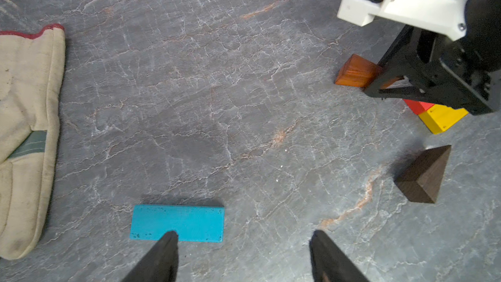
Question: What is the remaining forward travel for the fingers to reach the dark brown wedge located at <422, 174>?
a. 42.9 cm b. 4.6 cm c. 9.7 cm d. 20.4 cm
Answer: c

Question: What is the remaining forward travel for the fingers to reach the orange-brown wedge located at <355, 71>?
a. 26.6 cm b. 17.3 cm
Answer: b

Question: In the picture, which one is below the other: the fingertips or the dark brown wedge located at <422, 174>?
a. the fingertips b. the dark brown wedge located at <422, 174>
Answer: a

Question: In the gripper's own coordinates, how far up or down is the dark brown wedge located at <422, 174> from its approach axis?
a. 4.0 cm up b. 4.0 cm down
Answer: b

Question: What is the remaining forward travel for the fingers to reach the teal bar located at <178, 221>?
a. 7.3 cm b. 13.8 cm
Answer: a

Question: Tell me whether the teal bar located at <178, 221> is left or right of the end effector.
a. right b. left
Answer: b

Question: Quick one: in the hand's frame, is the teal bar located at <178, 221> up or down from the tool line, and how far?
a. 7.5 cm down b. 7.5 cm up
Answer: a

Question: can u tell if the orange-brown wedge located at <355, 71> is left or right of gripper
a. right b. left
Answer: a

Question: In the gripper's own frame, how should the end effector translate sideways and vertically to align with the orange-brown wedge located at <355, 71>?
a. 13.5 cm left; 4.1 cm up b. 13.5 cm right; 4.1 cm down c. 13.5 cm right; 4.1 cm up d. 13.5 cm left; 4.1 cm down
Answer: c

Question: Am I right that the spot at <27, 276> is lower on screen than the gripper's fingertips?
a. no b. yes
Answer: b

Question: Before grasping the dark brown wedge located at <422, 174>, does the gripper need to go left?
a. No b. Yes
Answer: a

